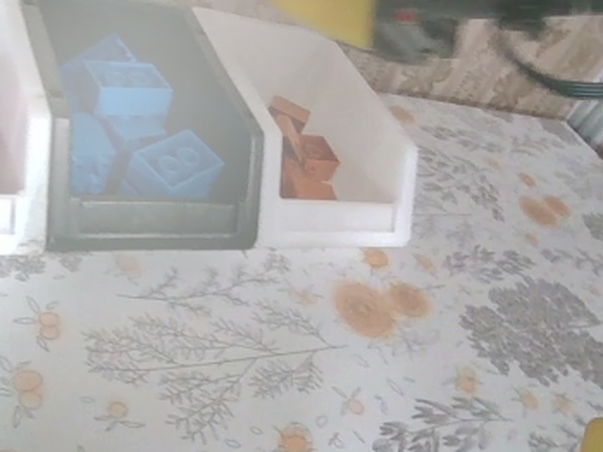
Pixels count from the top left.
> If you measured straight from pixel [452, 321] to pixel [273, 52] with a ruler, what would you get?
23.7 cm.
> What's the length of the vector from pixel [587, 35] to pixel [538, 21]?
59.9 cm.
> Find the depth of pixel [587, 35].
78.6 cm.
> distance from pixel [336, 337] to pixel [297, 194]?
9.6 cm.
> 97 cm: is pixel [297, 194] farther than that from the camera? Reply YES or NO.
NO.
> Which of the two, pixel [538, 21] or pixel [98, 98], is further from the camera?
Pixel [98, 98].
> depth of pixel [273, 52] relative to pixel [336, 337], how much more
10.2 cm.
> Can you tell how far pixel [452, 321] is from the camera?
46.7 cm.
